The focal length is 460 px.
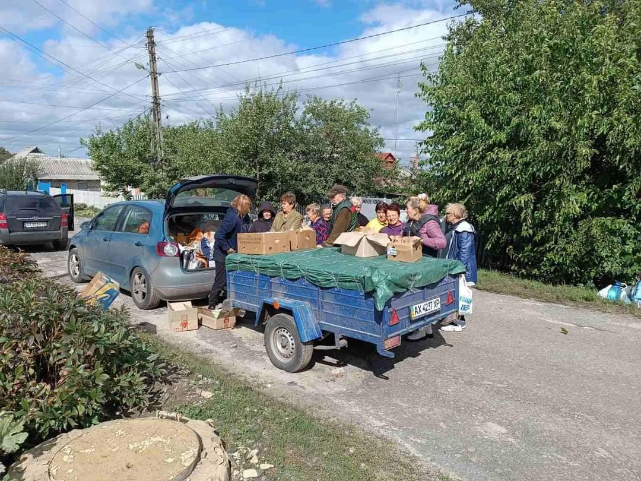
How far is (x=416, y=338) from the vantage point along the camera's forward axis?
4941 mm

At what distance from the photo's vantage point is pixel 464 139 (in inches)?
403

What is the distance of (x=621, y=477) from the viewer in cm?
325

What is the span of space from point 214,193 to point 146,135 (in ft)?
57.8

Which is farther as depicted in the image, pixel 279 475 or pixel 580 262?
pixel 580 262

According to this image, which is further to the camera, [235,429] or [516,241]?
[516,241]

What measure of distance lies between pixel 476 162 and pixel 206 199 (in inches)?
235

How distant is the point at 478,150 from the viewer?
9.95 metres

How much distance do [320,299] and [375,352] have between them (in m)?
1.46

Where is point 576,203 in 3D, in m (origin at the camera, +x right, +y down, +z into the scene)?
(4.82, -0.70, 8.70)

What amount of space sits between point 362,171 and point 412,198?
15.5 m

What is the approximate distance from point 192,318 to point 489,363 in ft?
12.7

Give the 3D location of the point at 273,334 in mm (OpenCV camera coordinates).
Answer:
(-514, 1018, 5035)

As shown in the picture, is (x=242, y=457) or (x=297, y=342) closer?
(x=242, y=457)

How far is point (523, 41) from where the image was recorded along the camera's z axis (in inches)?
380

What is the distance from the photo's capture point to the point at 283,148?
17859 mm

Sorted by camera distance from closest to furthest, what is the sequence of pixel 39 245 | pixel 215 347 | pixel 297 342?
pixel 297 342 < pixel 215 347 < pixel 39 245

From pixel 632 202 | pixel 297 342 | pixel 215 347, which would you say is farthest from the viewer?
pixel 632 202

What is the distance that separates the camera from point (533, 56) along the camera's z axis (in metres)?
9.31

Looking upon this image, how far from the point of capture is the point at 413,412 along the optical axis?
4.11 m

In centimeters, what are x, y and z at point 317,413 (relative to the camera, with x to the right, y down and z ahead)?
(-2, 152, 407)

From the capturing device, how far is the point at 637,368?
5285mm

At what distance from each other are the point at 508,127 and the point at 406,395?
706 cm
